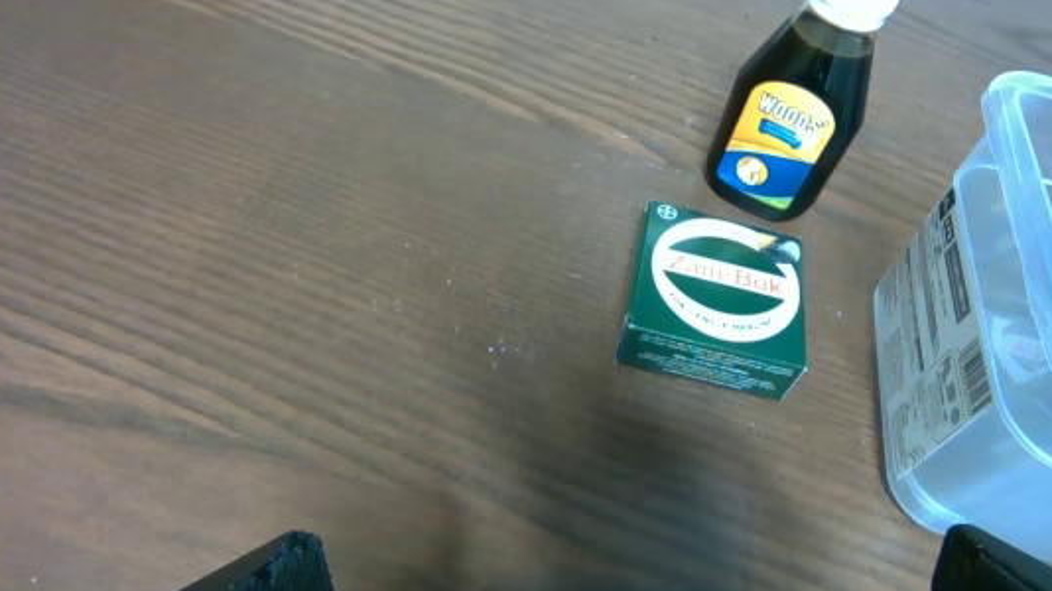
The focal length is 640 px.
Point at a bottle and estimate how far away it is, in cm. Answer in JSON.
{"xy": [790, 125], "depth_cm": 25.3}
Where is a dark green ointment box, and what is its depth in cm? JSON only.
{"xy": [716, 316], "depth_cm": 22.4}
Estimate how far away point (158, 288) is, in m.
0.218
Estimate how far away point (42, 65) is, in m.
0.261
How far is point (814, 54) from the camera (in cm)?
23.2
